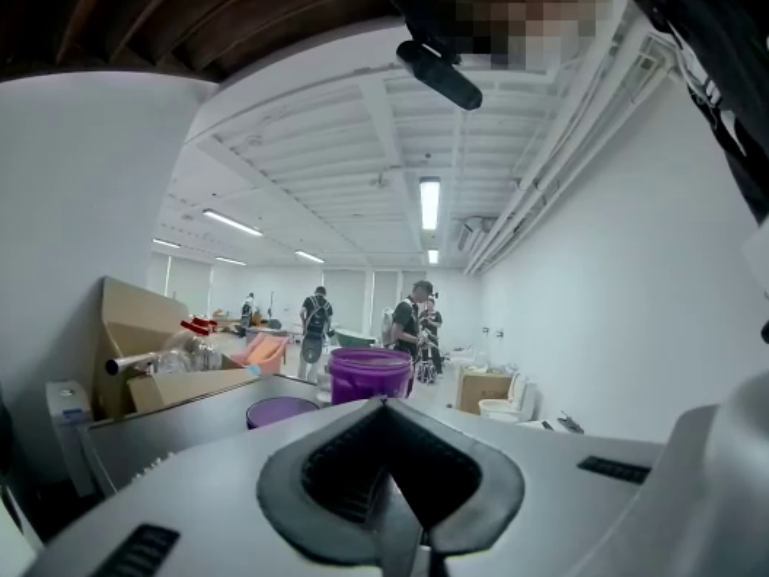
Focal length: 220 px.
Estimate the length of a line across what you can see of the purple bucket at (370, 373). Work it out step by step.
Actual size ~ 13.9 cm
Edges: (329, 376), (409, 376)
Apparent size = 409 - 329 = 80 px
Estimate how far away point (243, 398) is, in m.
0.472
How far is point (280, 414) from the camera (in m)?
0.410
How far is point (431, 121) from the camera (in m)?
1.488
